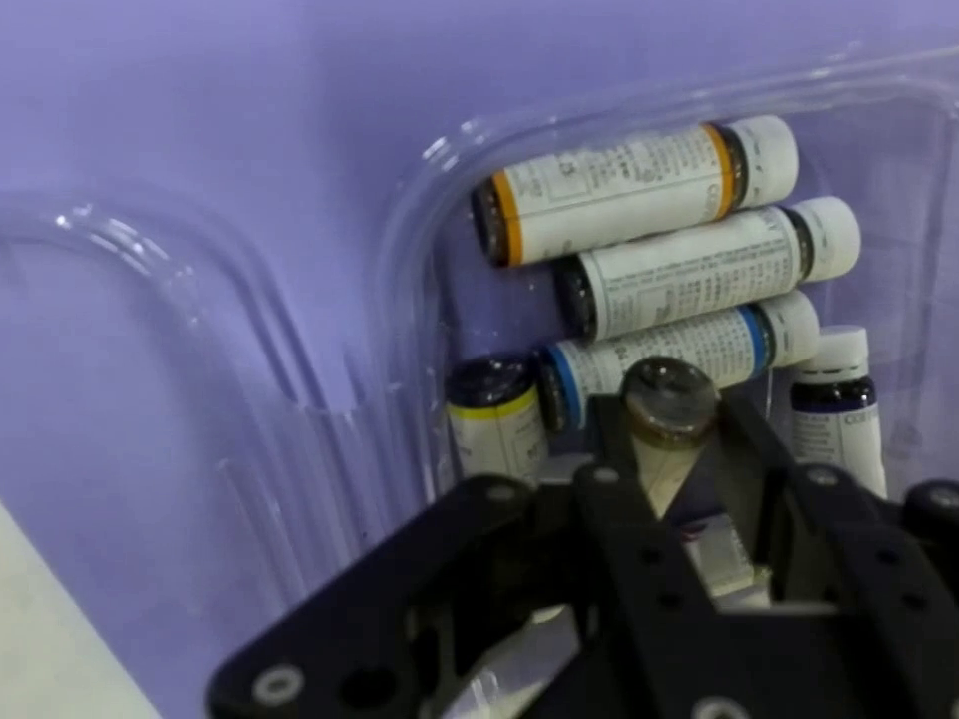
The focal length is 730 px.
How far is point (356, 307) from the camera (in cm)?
18.7
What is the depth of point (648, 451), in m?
0.170
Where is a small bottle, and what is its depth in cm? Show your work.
Position in the image: (566, 203)
Endpoints: (476, 224), (797, 148)
Size in pixels = sqrt((797 - 476)**2 + (224 - 148)**2) = 330 px
Actual size ~ 8.0 cm
Depth = focal length * actual size / size in pixels = 730 * 8.0 / 330 = 17.7 cm
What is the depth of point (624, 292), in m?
0.180
